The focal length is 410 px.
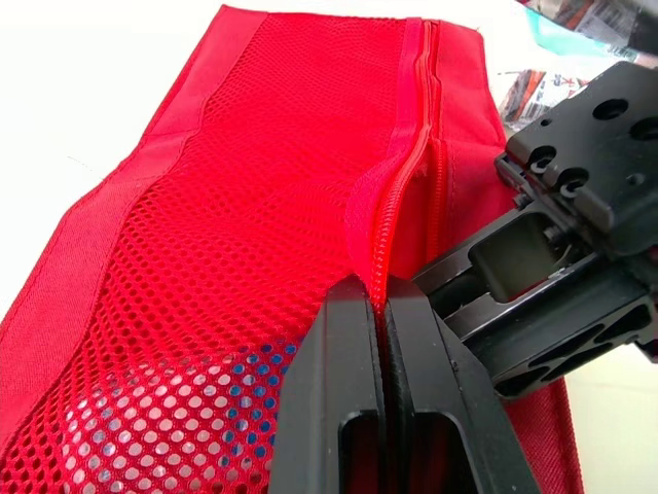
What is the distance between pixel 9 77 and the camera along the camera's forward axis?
0.24m

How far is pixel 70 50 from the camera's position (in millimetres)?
259

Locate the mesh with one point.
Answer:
(242,373)

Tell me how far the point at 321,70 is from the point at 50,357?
171 millimetres

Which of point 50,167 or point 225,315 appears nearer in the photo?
point 225,315

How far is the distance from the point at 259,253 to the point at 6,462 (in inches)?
3.27

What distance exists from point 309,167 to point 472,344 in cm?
9.0

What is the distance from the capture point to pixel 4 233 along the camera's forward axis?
0.16 m

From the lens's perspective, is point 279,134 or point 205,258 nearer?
point 205,258

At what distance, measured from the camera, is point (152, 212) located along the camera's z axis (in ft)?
0.48

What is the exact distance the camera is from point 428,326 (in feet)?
0.23

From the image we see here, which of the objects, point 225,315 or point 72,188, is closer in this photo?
point 225,315

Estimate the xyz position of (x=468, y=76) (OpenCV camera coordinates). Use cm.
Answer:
(7.7, -9.5, 22.4)

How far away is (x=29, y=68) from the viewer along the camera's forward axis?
0.808 feet

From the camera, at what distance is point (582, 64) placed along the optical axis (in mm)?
256

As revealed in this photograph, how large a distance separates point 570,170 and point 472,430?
0.249ft

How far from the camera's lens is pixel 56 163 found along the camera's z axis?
193mm

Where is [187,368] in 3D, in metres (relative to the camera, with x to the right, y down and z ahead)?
(-0.038, 0.032, 0.105)
